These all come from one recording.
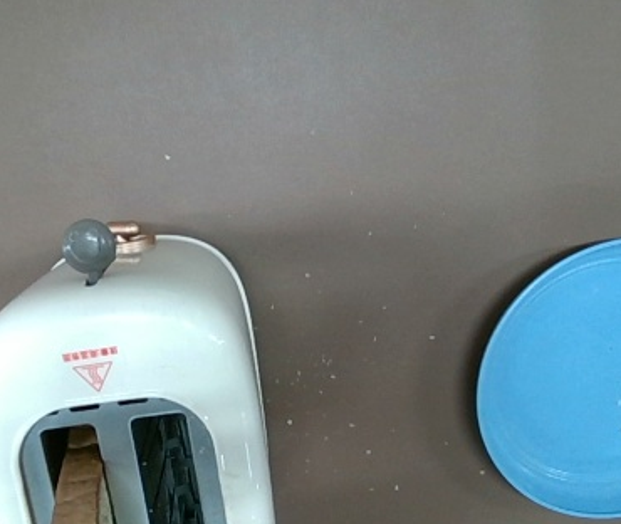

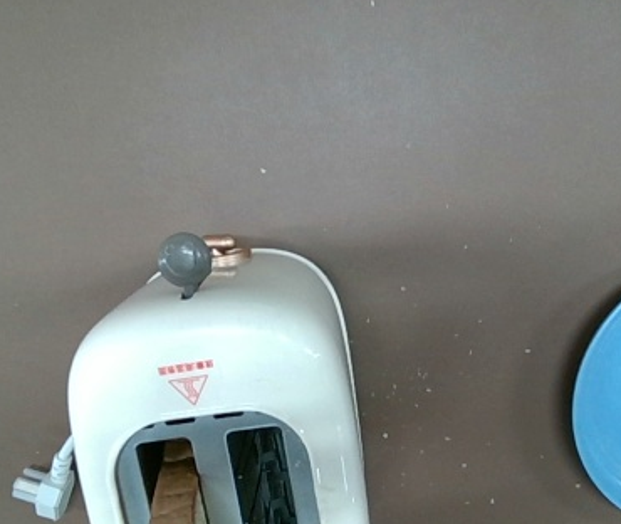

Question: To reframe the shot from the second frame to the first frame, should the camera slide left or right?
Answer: right

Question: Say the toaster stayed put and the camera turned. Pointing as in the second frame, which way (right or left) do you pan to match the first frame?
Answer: right

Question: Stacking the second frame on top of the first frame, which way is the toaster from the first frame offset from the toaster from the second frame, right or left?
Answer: left

